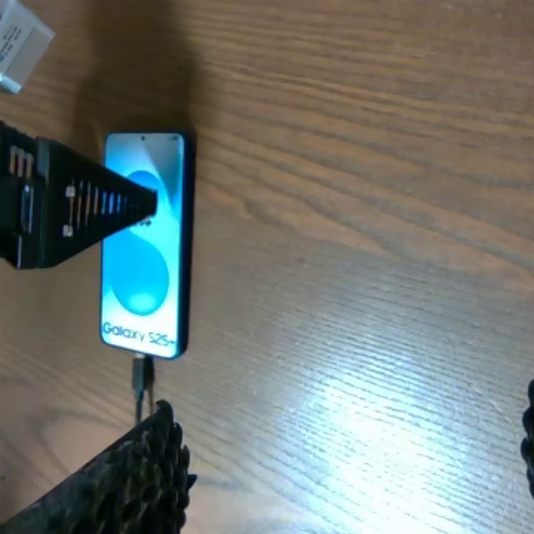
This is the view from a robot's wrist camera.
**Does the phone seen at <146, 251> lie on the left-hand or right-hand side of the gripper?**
Left

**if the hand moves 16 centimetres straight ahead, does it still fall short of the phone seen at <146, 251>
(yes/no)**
Yes

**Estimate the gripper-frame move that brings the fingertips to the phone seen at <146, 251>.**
Left 13.6 centimetres, down 6.0 centimetres, forward 23.8 centimetres

